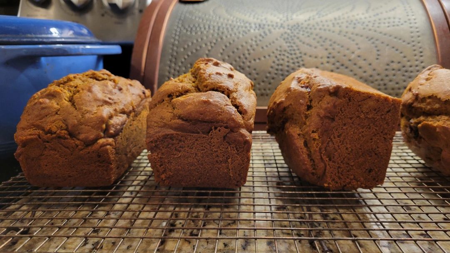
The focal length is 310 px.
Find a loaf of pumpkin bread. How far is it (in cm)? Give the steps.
Pixel: (82, 130)
Endpoints: (21, 164), (149, 93)
Size in pixels = sqrt((149 - 21)**2 + (164 - 93)**2) = 146 px
Physical size ~ 11.5 cm
Depth = focal length * physical size / size in pixels = 310 * 11.5 / 146 = 24.4 cm
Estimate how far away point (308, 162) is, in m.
0.242
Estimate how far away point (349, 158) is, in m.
0.241
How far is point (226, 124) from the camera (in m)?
0.230
